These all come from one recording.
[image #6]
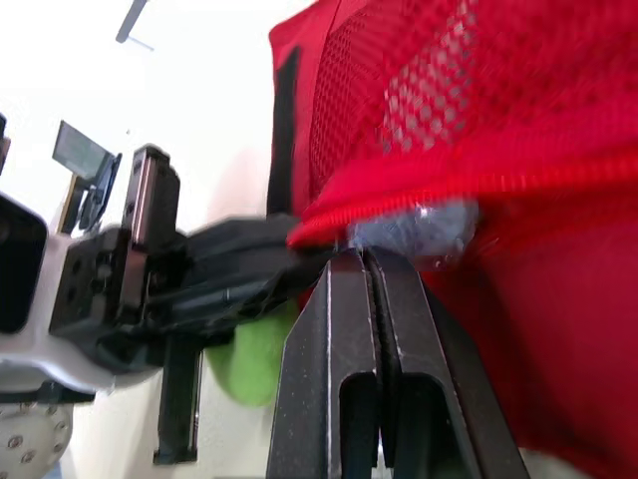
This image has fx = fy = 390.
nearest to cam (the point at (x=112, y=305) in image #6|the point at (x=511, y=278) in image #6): The point at (x=511, y=278) in image #6
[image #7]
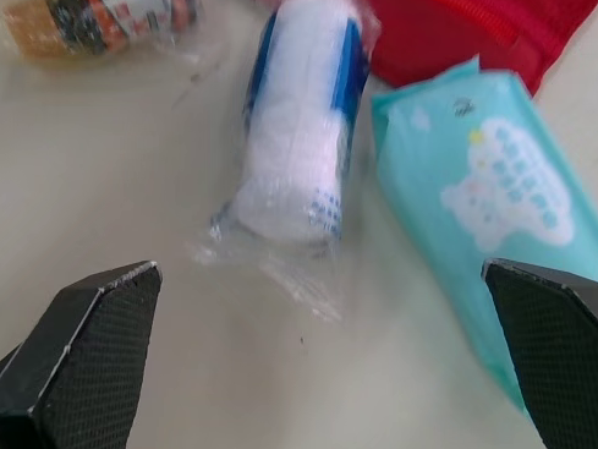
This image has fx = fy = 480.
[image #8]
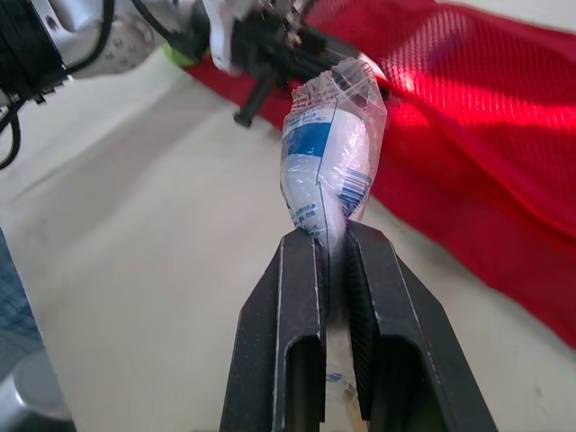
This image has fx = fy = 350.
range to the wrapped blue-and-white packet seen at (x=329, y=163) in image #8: 3.6 in
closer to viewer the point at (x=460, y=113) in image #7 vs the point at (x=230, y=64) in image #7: The point at (x=460, y=113) in image #7
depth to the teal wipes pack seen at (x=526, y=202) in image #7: 5.5 in
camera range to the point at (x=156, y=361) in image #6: 5.7 in
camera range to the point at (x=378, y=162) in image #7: 6.1 in
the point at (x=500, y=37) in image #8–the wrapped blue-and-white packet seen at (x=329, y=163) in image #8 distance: 8.3 in
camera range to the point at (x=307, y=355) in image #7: 5.3 in
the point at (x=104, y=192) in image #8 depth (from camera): 10.8 in
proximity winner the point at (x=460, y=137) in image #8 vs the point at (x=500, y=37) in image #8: The point at (x=460, y=137) in image #8
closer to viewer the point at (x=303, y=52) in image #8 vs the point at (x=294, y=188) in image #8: The point at (x=294, y=188) in image #8
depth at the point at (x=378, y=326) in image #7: 5.6 in
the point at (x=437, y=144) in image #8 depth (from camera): 7.8 in
